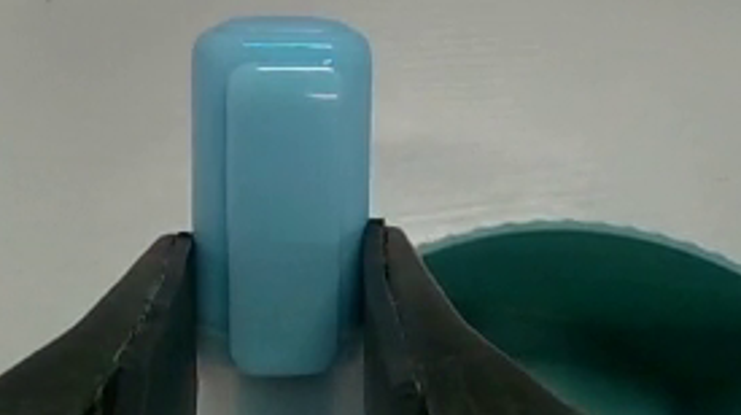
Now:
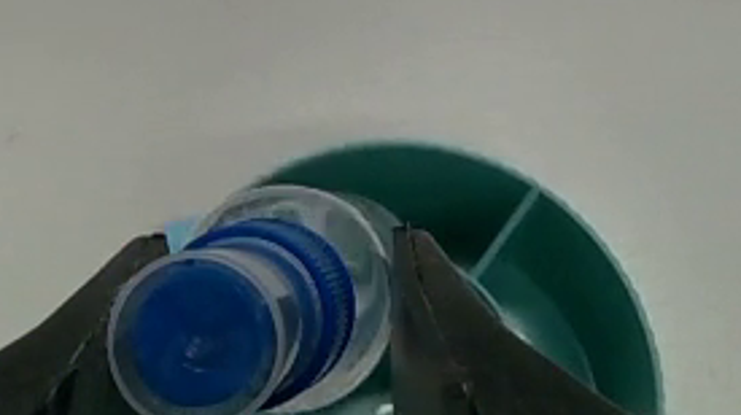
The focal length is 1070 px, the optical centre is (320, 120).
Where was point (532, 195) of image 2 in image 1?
out of view
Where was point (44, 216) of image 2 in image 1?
out of view
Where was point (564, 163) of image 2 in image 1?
[739, 234]
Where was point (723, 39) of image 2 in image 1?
out of view
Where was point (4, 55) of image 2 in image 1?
out of view
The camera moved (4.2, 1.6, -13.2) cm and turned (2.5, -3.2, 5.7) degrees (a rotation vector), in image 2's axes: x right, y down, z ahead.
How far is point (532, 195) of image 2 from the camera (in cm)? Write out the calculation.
In image 1: out of view, so can't triangulate
Estimated depth ~ 31.5 cm
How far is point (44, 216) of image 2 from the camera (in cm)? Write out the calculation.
In image 1: out of view, so can't triangulate
Estimated depth ~ 42.1 cm
